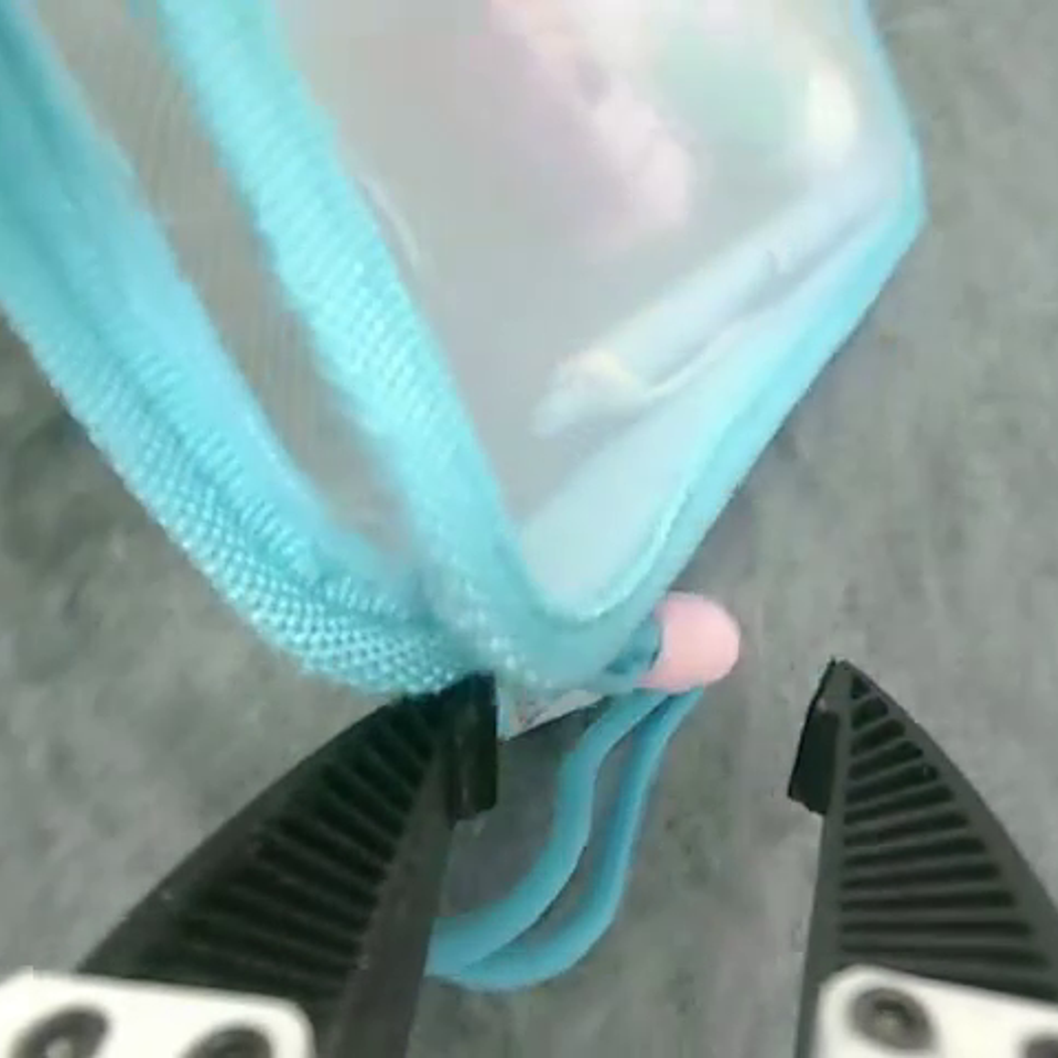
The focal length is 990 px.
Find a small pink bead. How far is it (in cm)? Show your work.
Position in the image: (702, 638)
Endpoints: (686, 689), (704, 598)
Size in the image = √((704 - 686)² + (689 - 598)²) = 93 px
True size ≈ 1.8 cm
Depth = focal length × true size / size in the image = 990 × 1.8 / 93 = 19.2 cm
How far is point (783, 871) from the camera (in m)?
0.212
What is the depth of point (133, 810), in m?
0.155
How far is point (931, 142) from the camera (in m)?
0.288
